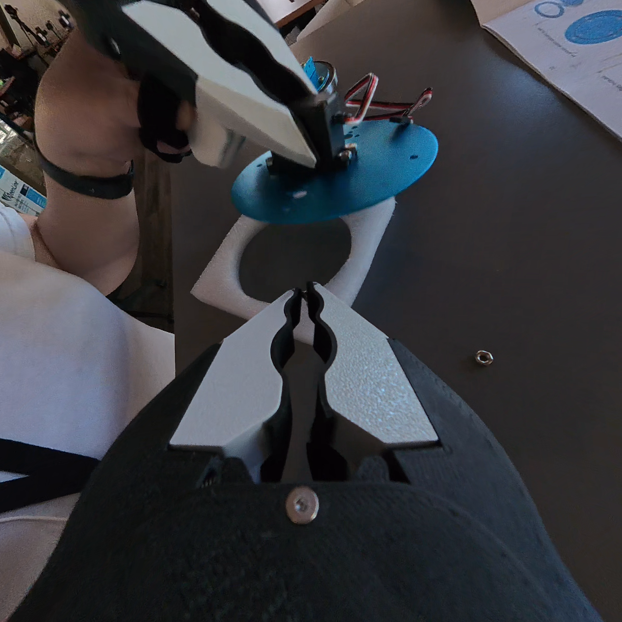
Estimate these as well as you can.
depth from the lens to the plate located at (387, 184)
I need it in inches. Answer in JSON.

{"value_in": 5.2}

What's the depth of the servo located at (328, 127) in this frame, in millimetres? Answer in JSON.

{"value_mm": 140}

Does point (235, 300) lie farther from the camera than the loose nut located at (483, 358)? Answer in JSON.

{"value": true}

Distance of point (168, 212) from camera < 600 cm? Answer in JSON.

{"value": true}

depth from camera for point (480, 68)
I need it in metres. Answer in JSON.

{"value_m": 0.235}

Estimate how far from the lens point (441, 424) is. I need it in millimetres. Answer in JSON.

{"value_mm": 69}

